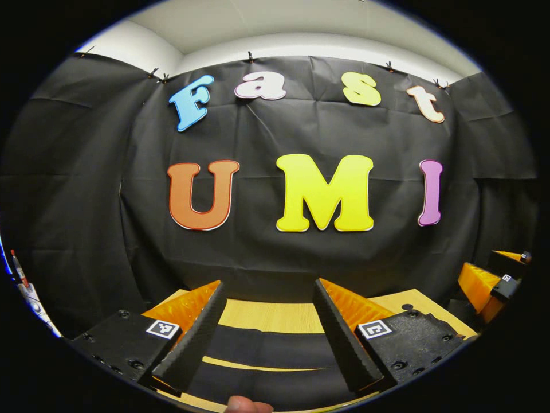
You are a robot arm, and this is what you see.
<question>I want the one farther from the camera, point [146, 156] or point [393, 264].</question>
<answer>point [146, 156]</answer>
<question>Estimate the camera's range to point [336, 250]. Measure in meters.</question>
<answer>roughly 0.606 m</answer>
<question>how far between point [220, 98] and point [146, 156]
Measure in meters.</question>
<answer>roughly 0.479 m</answer>
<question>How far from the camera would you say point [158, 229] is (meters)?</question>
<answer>roughly 0.685 m</answer>
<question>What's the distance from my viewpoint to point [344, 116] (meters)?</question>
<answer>roughly 0.640 m</answer>
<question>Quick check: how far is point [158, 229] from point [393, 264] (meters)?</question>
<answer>roughly 1.003 m</answer>
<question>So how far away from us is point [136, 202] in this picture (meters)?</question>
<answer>roughly 0.686 m</answer>
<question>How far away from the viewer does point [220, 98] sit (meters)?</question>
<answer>roughly 0.710 m</answer>
